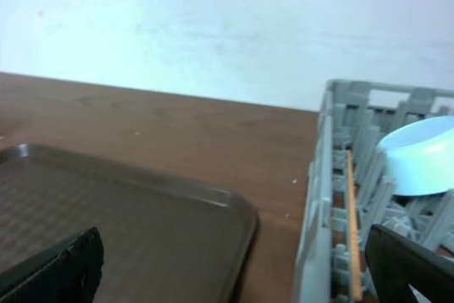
Along the gripper's pointing direction, the bowl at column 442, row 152 lies ahead of the fingertips by 169 millimeters.
In the left-right direction, the bowl is displaced from the claw by 209 millimeters right.
